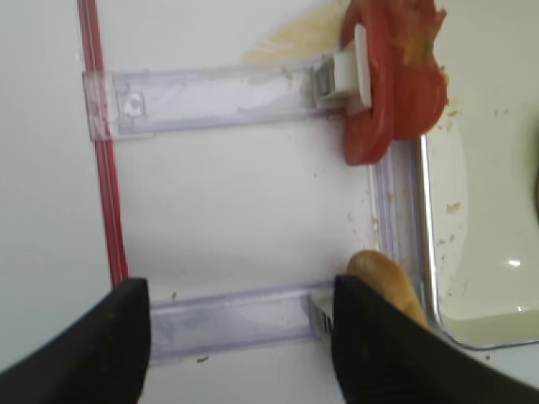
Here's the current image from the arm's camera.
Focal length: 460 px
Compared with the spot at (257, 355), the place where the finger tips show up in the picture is higher.
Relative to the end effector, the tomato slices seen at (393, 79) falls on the right.
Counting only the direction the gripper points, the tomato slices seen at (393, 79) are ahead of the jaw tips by 0.14m.
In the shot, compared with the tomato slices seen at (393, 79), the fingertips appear lower.
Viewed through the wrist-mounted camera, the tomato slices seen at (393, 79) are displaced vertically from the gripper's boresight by 0.04m up.
